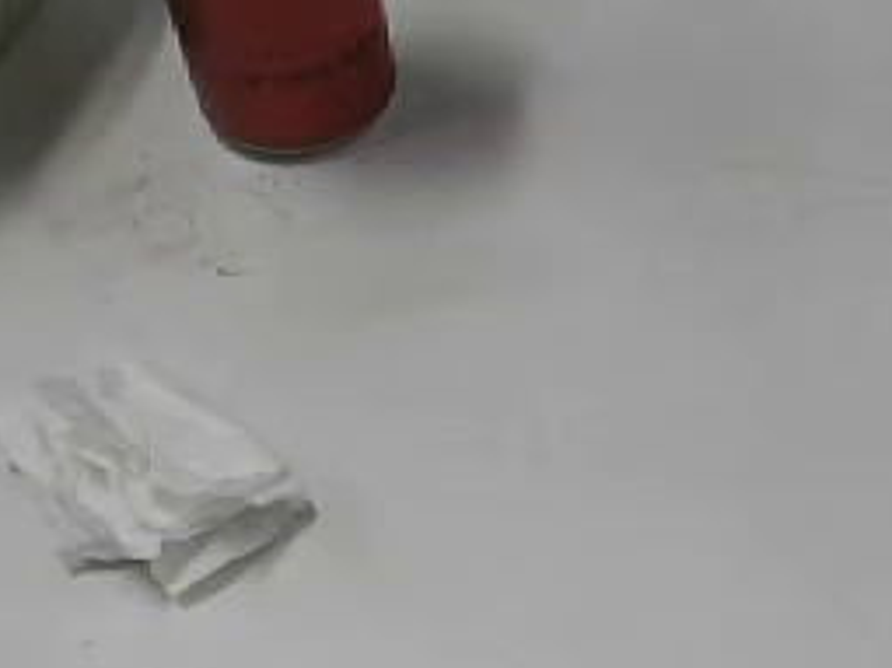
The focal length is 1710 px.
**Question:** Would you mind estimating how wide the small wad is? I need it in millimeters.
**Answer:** 42 millimeters

